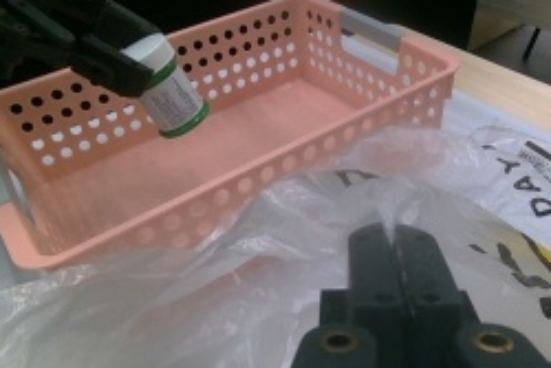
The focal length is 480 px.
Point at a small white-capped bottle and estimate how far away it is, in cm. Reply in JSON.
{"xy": [175, 106], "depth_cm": 30.5}
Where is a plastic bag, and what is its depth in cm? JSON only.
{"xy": [146, 331], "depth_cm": 23.3}
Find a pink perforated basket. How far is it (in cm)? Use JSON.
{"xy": [100, 186], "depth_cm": 39.9}
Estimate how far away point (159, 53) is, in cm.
28.6
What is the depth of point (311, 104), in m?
0.459
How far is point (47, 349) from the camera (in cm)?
23.3
